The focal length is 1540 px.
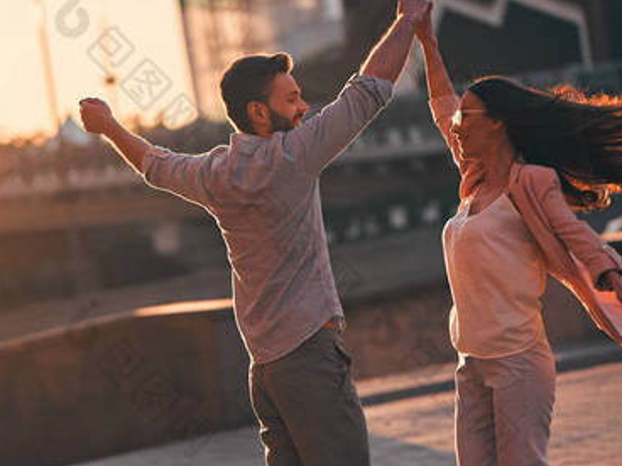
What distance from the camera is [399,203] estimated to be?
217ft

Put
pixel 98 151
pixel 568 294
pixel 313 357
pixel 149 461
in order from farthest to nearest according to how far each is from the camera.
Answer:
pixel 98 151 → pixel 568 294 → pixel 149 461 → pixel 313 357

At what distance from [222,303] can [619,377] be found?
10.1 feet

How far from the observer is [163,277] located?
59.4 m

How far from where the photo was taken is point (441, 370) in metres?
13.7

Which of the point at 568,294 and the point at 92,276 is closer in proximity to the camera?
the point at 568,294

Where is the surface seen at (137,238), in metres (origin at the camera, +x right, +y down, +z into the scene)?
(-7.34, 0.25, 65.19)

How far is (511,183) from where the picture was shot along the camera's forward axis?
4554mm

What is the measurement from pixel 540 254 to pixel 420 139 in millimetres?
55769

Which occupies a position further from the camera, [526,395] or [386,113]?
[386,113]

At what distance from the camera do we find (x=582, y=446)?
8387 mm

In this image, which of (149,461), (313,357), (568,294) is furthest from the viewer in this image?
(568,294)

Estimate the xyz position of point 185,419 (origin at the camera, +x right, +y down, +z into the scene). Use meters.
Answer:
(-0.97, 1.44, 11.89)

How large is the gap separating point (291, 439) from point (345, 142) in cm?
90

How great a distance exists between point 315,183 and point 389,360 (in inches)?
449

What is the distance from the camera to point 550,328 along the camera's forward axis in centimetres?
1500

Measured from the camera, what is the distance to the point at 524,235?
4.57 metres

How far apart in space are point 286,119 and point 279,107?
0.04 metres

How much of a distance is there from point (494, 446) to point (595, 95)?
4.12 ft

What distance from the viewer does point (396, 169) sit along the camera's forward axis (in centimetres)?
6131

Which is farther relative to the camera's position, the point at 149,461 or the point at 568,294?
the point at 568,294

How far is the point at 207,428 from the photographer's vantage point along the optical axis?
11690mm

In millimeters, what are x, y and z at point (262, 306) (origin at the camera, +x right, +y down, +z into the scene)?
(-138, 210, 4403)
